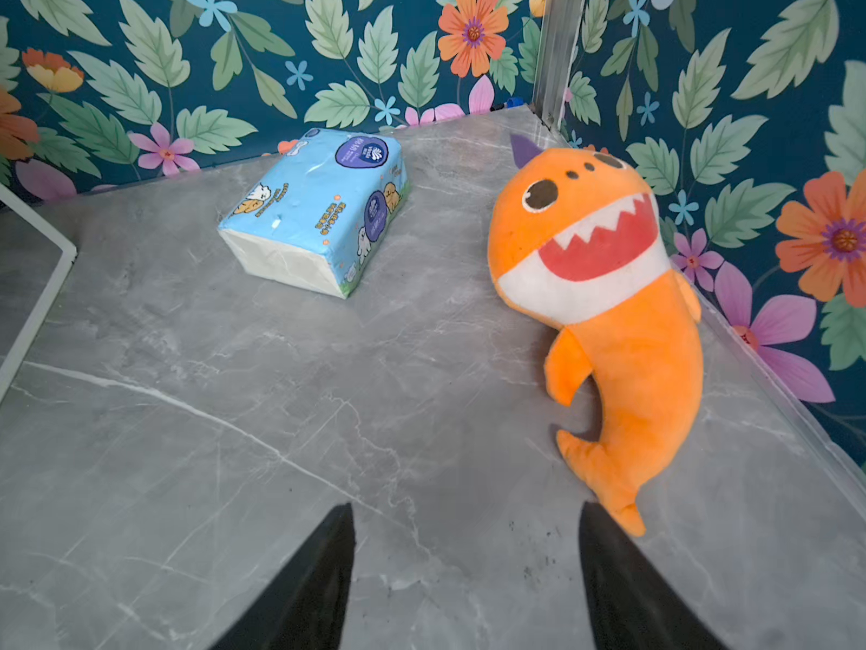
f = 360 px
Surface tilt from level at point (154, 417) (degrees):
0 deg
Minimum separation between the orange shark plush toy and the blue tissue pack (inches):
3.9 inches
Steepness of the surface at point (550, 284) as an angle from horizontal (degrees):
65 deg
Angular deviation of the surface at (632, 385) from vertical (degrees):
37 deg
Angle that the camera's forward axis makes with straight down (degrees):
34 deg
